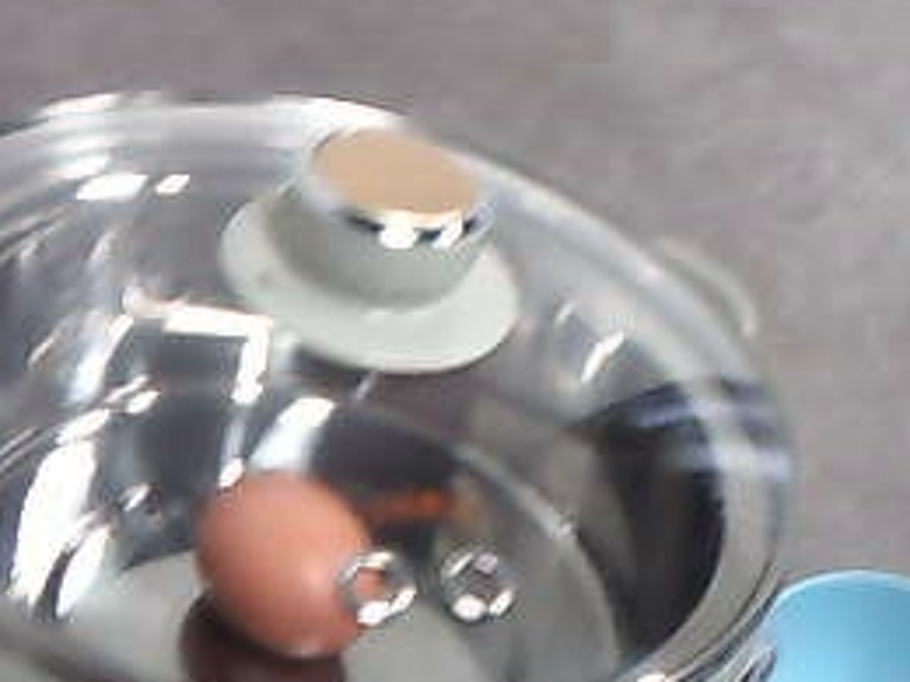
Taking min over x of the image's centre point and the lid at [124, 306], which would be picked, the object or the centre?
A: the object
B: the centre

A: the object

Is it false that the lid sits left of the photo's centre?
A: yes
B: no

B: no

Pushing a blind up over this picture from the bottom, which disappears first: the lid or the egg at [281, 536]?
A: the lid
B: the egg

B: the egg

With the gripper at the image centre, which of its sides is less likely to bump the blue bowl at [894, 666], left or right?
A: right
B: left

B: left

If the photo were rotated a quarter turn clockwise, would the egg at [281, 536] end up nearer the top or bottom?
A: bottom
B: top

B: top

